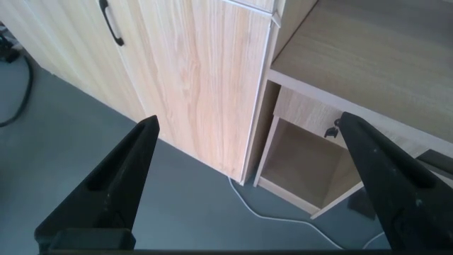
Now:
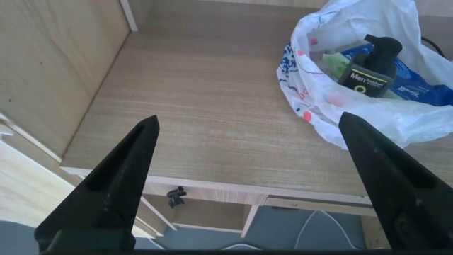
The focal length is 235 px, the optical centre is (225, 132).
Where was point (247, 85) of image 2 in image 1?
[426, 61]
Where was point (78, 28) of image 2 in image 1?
out of view
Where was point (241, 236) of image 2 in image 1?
[311, 217]
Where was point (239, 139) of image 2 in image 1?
[418, 99]
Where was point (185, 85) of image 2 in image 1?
[368, 47]
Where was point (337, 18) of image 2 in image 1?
out of view
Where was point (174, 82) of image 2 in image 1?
[358, 42]
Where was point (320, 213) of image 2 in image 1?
hidden
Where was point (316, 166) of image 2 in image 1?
out of view
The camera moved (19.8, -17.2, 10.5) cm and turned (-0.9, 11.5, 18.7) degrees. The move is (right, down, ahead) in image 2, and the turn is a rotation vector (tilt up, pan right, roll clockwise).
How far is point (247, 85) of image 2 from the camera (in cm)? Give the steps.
In image 1: (426, 61)
Lens distortion: small
Corrected for the turn = (426, 61) rotated by (0.9, -11.5, -18.7) degrees = (329, 19)
Parallax in x = 329 - 247 = 82 px
Pixels from centre = 329 - 225 = 104 px
Depth = (focal length · move right - pixels from centre · move ahead) / parallax = (235 · 19.8 - 104 · 10.5) / 82 = (4653 - 1092) / 82 = 3561 / 82 = 43.4 cm
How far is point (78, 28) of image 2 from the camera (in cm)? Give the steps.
In image 1: out of view, so can't triangulate
Estimated depth ≈ 34.9 cm
